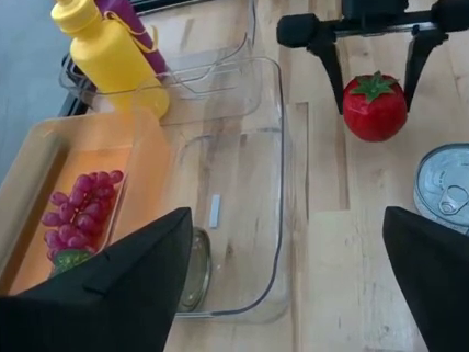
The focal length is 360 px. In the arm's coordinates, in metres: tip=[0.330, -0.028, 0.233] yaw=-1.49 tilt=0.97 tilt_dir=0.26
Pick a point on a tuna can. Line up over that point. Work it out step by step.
Tuna can: at (466, 186)
Going straight down, the gripper lands at: (343, 336)
Gap right in the image ≈ 0.128 m
Gap up in the image ≈ 0.114 m
Image right, in the arm's axes = (cos(yaw), sin(yaw)) = (cos(-1.49), sin(-1.49)) = (0.081, -0.997)
Image up, in the arm's axes = (-sin(yaw), cos(yaw)) = (0.997, 0.081)
Move = gap right × image right + gap up × image up = 0.128 × (0.081, -0.997) + 0.114 × (0.997, 0.081) = (0.124, -0.118) m
Target = tip + move = (0.330, -0.028) + (0.124, -0.118) = (0.454, -0.146) m
Distance to move = √(0.124² + (-0.118)²) = 0.171 m
Lined up before moving (within 0.02 m)? 0.171 ≥ 0.02, so no
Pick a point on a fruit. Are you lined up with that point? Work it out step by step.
Fruit: at (373, 93)
Going straight down, the gripper lands at: (343, 336)
Gap right in the image ≈ 0.059 m
Gap up in the image ≈ 0.199 m
Image right, in the arm's axes = (cos(yaw), sin(yaw)) = (cos(-1.49), sin(-1.49)) = (0.081, -0.997)
Image up, in the arm's axes = (-sin(yaw), cos(yaw)) = (0.997, 0.081)
Move = gap right × image right + gap up × image up = 0.059 × (0.081, -0.997) + 0.199 × (0.997, 0.081) = (0.203, -0.043) m
Target = tip + move = (0.330, -0.028) + (0.203, -0.043) = (0.533, -0.071) m
Distance to move = √(0.203² + (-0.043)²) = 0.208 m
Lined up (within 0.02 m)? 0.208 ≥ 0.02, so no
